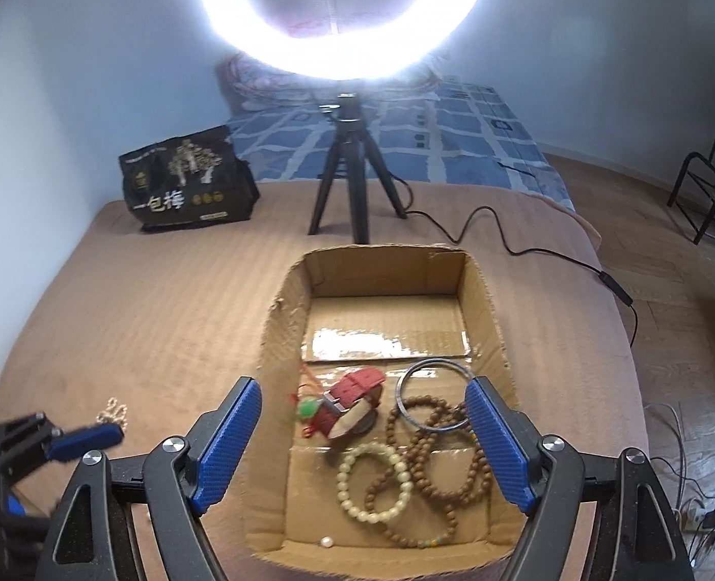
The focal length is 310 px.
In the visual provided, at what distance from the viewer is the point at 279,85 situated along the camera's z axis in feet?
2.91

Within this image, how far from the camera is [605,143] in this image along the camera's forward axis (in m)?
1.12

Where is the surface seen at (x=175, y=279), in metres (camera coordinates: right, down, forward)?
(-0.254, -0.017, 0.385)

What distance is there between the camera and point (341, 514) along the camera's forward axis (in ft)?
0.62

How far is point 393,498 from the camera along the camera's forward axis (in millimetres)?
191

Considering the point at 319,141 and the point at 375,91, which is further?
the point at 375,91

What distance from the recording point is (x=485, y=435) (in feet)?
0.29

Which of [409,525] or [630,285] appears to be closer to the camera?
[409,525]

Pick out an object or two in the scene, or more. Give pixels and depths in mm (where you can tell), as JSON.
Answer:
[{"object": "loose pearl", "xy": [325, 543], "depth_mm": 170}, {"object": "metal bangle", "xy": [434, 396]}, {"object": "cardboard box", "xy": [482, 315], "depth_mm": 248}, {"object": "cream bead bracelet", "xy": [375, 483]}, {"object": "pearl string", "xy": [114, 413]}, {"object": "red watch", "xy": [355, 402], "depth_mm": 199}]

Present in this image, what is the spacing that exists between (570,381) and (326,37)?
1.286ft

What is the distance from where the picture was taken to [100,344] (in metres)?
0.32

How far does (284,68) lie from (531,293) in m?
0.36

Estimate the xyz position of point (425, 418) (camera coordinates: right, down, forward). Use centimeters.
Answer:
(5.6, 10.4, 23.6)

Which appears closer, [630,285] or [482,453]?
[482,453]

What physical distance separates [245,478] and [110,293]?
0.41 metres

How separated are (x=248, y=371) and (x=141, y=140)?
0.78m

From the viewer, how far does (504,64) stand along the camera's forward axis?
104.7 centimetres

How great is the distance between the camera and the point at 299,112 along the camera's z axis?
88.0cm
